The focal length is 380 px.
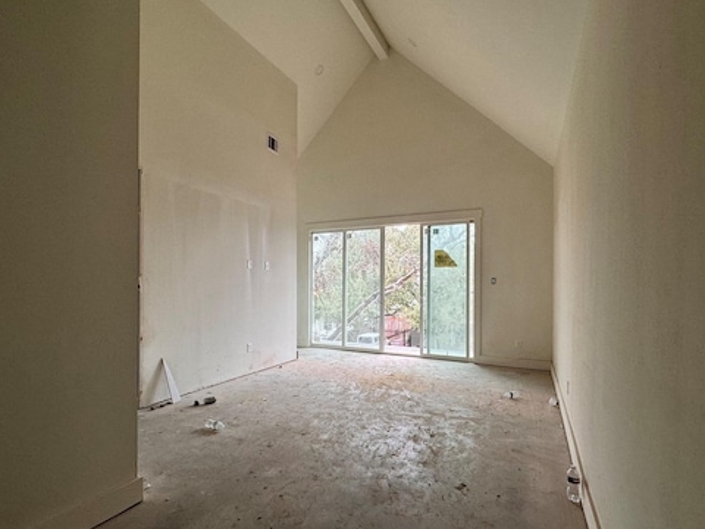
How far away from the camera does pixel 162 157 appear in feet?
11.6

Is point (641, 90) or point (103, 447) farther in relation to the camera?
point (103, 447)

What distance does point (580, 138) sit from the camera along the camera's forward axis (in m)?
2.56

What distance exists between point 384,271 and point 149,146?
371cm

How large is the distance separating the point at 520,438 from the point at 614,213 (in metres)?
1.88

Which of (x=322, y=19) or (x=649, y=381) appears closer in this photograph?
(x=649, y=381)

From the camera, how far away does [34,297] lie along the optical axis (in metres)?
1.46

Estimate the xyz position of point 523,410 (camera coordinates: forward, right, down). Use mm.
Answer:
(3366, 1475, 1288)

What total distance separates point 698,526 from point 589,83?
2160 millimetres

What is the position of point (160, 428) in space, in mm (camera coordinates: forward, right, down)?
(2825, -1495, 1278)

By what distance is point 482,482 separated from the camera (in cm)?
210

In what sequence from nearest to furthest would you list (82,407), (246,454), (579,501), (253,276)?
(82,407), (579,501), (246,454), (253,276)

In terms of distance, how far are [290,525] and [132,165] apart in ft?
6.13

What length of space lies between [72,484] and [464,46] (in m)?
4.29

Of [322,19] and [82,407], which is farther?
[322,19]

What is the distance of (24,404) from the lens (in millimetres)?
1412

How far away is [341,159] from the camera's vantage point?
21.1ft

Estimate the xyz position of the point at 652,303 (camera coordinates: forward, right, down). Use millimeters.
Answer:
(1032, 769, 106)

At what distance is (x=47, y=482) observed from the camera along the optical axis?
1.47 metres

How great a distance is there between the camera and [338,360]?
17.9 feet

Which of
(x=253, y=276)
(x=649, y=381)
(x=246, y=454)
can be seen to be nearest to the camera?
(x=649, y=381)

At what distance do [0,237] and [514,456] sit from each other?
9.53 ft

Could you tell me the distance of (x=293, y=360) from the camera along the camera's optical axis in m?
5.42
